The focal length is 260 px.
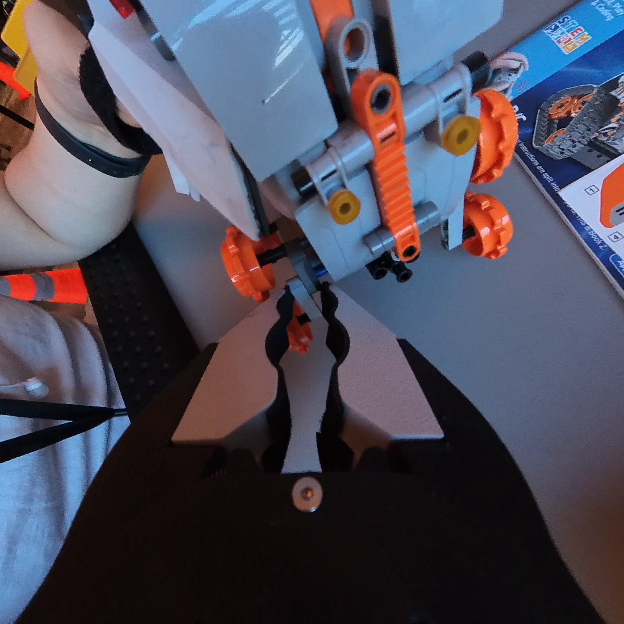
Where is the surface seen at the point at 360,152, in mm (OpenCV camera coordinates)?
(12, -40, 66)

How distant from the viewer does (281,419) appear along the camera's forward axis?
79mm

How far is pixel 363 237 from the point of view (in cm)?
9.7

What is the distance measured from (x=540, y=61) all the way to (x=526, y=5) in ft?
0.17

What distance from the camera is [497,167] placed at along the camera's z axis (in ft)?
0.36

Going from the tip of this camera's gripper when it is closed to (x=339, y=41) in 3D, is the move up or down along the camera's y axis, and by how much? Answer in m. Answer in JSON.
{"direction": "up", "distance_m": 0.042}

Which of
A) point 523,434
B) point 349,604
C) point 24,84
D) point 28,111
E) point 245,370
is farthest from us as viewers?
point 28,111

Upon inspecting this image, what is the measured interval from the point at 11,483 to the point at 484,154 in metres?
0.38

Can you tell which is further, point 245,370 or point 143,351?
point 143,351

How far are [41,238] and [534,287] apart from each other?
448mm

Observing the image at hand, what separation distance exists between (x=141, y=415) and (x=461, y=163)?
12.4 cm

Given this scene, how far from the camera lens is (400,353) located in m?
0.09

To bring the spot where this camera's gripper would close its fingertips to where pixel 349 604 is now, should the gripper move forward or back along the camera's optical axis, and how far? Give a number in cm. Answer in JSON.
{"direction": "back", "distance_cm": 11.5}

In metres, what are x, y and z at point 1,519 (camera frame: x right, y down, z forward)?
(-0.232, 0.156, 0.196)

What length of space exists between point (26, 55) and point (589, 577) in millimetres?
730

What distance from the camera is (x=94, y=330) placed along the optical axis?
0.34m

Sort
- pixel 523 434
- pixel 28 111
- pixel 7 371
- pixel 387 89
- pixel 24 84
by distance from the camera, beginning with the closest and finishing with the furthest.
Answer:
pixel 387 89
pixel 523 434
pixel 7 371
pixel 24 84
pixel 28 111

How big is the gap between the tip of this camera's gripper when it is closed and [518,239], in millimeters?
127

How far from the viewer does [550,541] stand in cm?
4.7

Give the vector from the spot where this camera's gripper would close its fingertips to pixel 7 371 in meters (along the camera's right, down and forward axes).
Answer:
(-0.272, 0.066, 0.082)

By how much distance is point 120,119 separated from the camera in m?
0.10

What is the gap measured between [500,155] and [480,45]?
0.498 ft

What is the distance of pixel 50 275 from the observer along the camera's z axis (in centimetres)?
107.2

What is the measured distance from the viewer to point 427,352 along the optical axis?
0.546 ft

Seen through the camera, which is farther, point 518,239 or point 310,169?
point 518,239

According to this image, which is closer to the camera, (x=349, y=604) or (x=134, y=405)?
(x=349, y=604)

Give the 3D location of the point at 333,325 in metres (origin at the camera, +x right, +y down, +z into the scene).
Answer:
(0.009, 0.005, 0.104)
